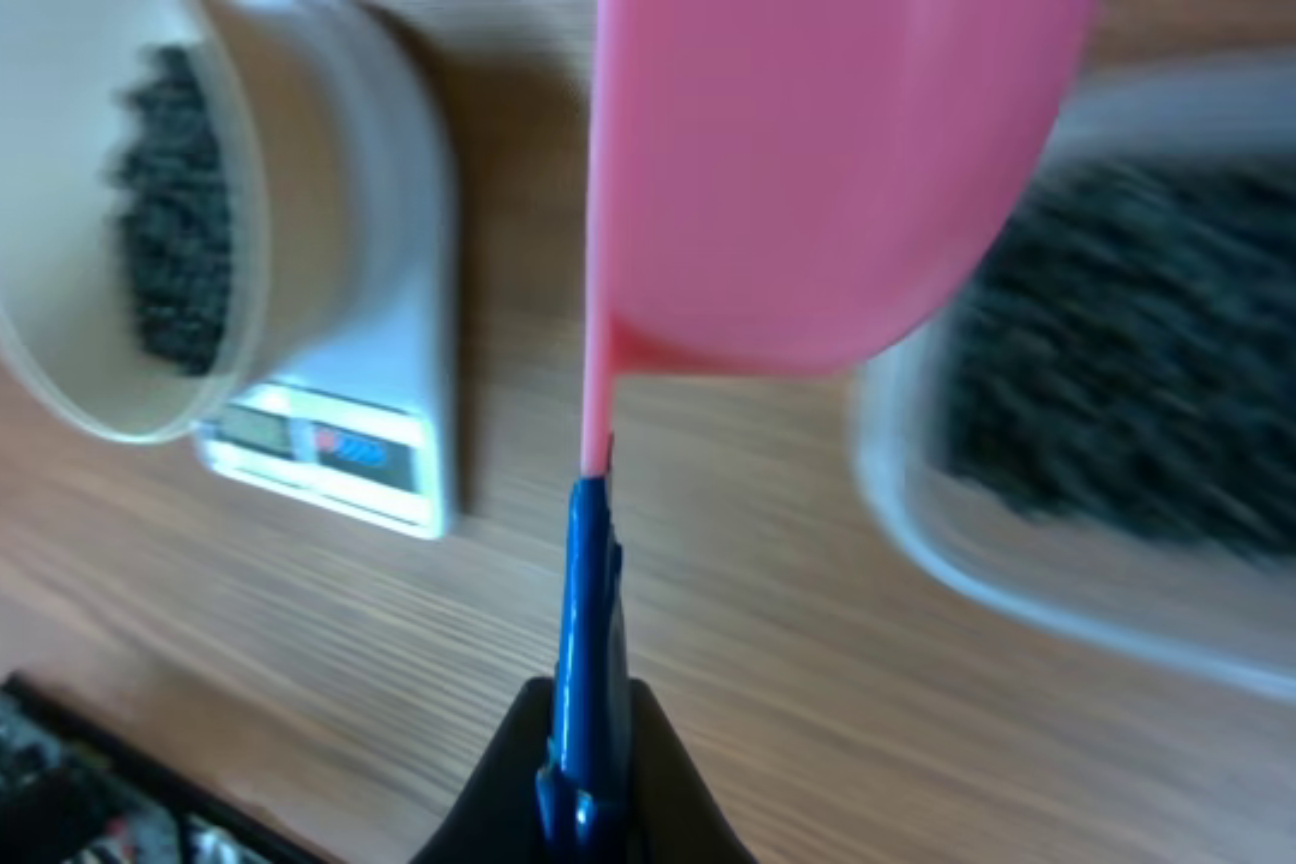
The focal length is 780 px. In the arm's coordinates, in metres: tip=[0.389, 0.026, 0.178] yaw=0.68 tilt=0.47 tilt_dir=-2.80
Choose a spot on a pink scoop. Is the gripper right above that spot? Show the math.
Pink scoop: at (824, 128)
Where the gripper would land: (838, 393)
Gap right in the picture ≈ 0.019 m
Gap up in the picture ≈ 0.068 m
Picture right, in the arm's axes = (cos(yaw), sin(yaw)) = (cos(0.68), sin(0.68)) = (0.778, 0.629)
Picture up, in the arm's axes = (-sin(yaw), cos(yaw)) = (-0.629, 0.778)
Move = gap right × picture right + gap up × picture up = 0.019 × (0.778, 0.629) + 0.068 × (-0.629, 0.778) = (-0.028, 0.065) m
New position = tip + move = (0.389, 0.026) + (-0.028, 0.065) = (0.361, 0.091) m
Distance to move = √((-0.028)² + 0.065²) = 0.071 m
Lined up (within 0.02 m)? 0.071 ≥ 0.02, so no
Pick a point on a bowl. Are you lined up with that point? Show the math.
Bowl: at (34, 63)
Where the gripper would land: (838, 393)
Gap right in the picture ≈ -0.284 m
Gap up in the picture ≈ 0.111 m
Picture right, in the arm's axes = (cos(yaw), sin(yaw)) = (cos(0.68), sin(0.68)) = (0.778, 0.629)
Picture up, in the arm's axes = (-sin(yaw), cos(yaw)) = (-0.629, 0.778)
Move = gap right × picture right + gap up × picture up = -0.284 × (0.778, 0.629) + 0.111 × (-0.629, 0.778) = (-0.291, -0.092) m
New position = tip + move = (0.389, 0.026) + (-0.291, -0.092) = (0.098, -0.066) m
Distance to move = √((-0.291)² + (-0.092)²) = 0.305 m
Lined up (within 0.02 m)? 0.305 ≥ 0.02, so no
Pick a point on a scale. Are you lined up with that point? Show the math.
Scale: at (334, 435)
Where the gripper would land: (838, 393)
Gap right in the picture ≈ -0.211 m
Gap up in the picture ≈ -0.038 m
Picture right, in the arm's axes = (cos(yaw), sin(yaw)) = (cos(0.68), sin(0.68)) = (0.778, 0.629)
Picture up, in the arm's axes = (-sin(yaw), cos(yaw)) = (-0.629, 0.778)
Move = gap right × picture right + gap up × picture up = -0.211 × (0.778, 0.629) + (-0.038) × (-0.629, 0.778) = (-0.140, -0.162) m
New position = tip + move = (0.389, 0.026) + (-0.140, -0.162) = (0.249, -0.136) m
Distance to move = √((-0.140)² + (-0.162)²) = 0.214 m
Lined up (within 0.02 m)? 0.214 ≥ 0.02, so no
